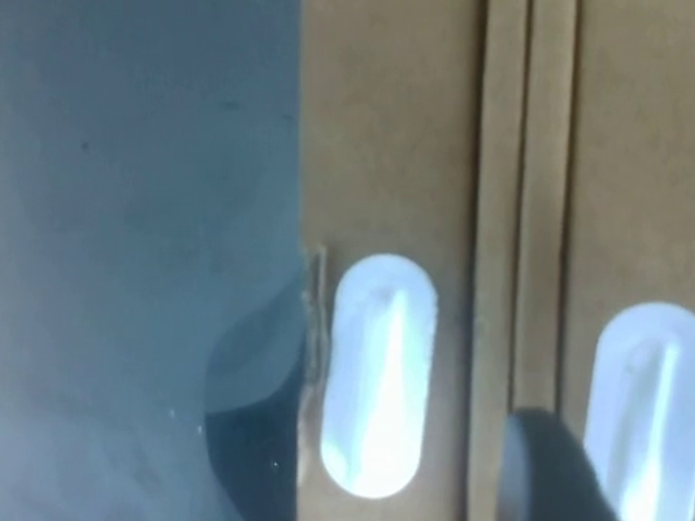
(1) Please tell me the depth of the spot at pixel <45, 383> as seen from the camera. A rough figure will do.
Solution: 18 centimetres
(2) Need depth of the spot at pixel <290, 79> from the camera. A rough figure will do.
Solution: 16 centimetres
(3) Is it more than 8 centimetres from the camera to the spot at pixel <90, 472>? Return a boolean.
Solution: true
(4) depth from camera for the spot at pixel <573, 96>
A rough figure will do.
Solution: 14 centimetres
